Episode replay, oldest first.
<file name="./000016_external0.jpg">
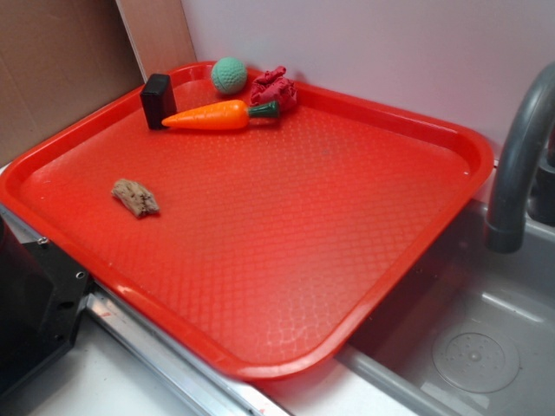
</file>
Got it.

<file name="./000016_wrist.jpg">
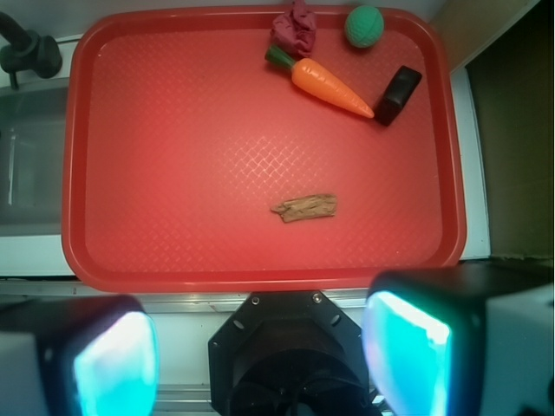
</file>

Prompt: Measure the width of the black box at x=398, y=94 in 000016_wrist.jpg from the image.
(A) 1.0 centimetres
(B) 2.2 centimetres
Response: B

